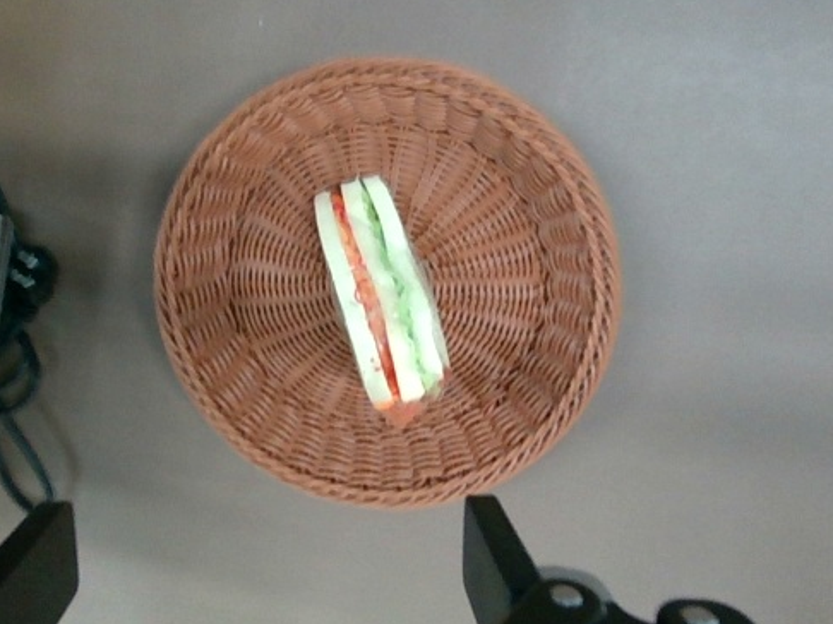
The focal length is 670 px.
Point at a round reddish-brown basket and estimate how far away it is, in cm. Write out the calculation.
Location: (233, 211)
Endpoints: (155, 283), (619, 283)
Apparent size = 619 - 155 = 464 px
Real size ≈ 29.0 cm
Depth = focal length * real size / apparent size = 670 * 29.0 / 464 = 41.9 cm
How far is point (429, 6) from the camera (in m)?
0.423
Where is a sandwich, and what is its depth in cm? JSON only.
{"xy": [383, 304], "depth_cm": 37.7}
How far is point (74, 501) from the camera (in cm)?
55.0
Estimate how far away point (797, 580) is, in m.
0.495
